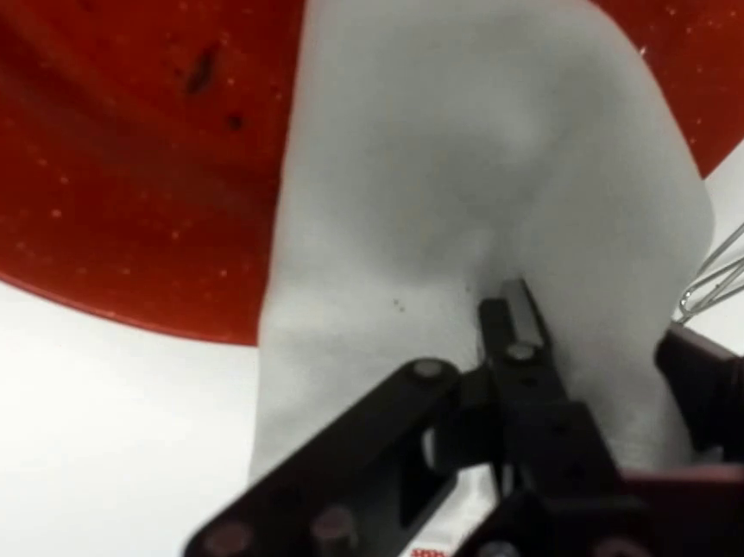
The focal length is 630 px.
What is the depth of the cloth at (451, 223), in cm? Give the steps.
True size ≈ 10.5 cm
Opposite edges: (277, 211), (710, 241)
Size in pixels = √((710 − 277)² + (241 − 211)²) = 434 px
Depth = focal length × true size ÷ size in pixels = 630 × 10.5 ÷ 434 = 15.2 cm
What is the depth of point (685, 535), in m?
0.082
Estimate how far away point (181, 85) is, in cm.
15.5
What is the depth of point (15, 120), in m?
0.137
